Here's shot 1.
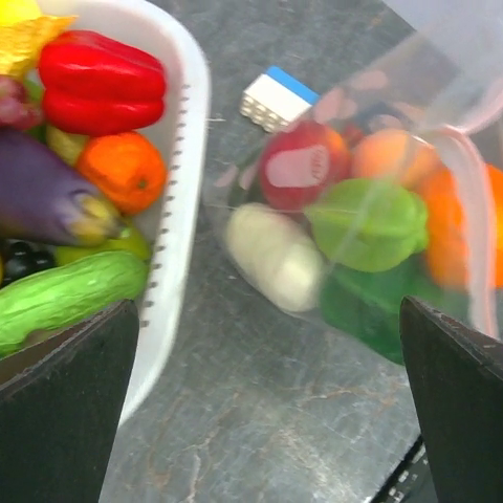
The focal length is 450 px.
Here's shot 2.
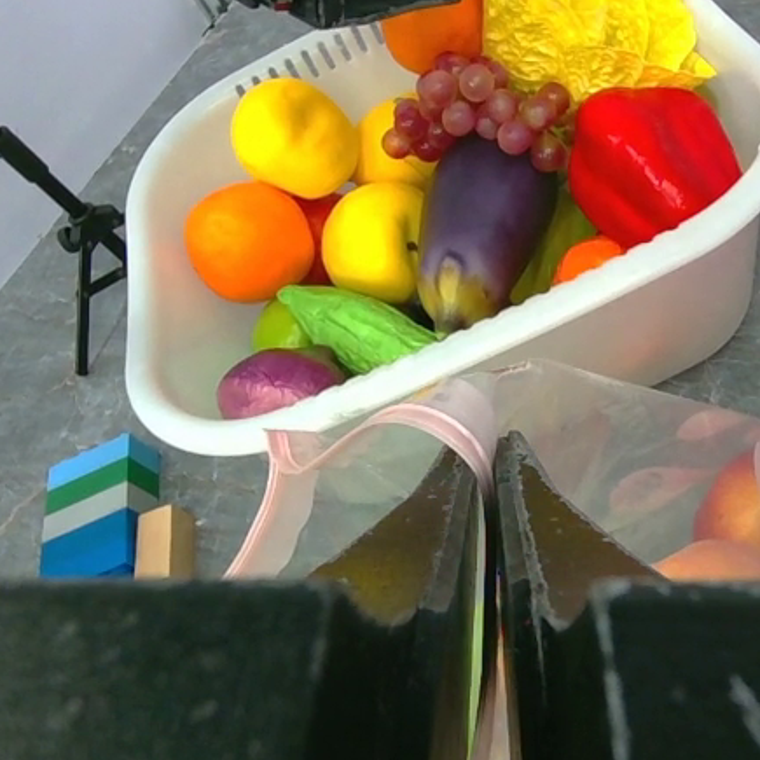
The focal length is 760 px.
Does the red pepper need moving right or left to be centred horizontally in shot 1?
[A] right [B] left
A
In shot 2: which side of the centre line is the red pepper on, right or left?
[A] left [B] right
B
